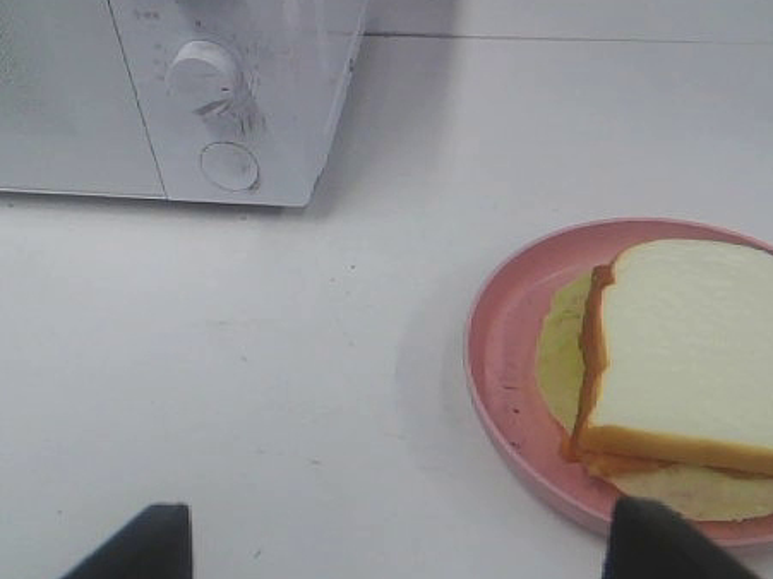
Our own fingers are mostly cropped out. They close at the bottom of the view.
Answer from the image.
The approach depth from the fingertips to the pink plate at x=511, y=389 is about 30.9 centimeters.
The left-right offset of the pink plate at x=511, y=389 with respect to the end effector is 6.7 centimeters right.
